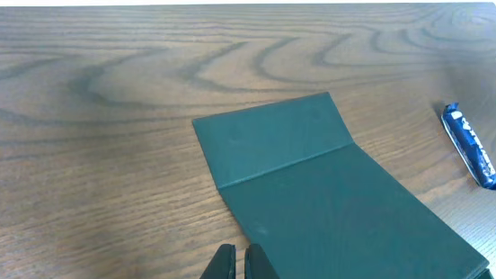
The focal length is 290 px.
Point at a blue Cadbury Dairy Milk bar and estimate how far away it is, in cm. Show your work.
Location: (456, 126)
Edges: (446, 106), (494, 189)
Apparent size = √((494 − 446)² + (189 − 106)²) = 96 px
Real size ≈ 14.6 cm
Depth = focal length × real size / apparent size = 290 × 14.6 / 96 = 44.1 cm
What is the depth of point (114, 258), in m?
0.236
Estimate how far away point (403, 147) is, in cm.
41.7
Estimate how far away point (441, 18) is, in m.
0.615
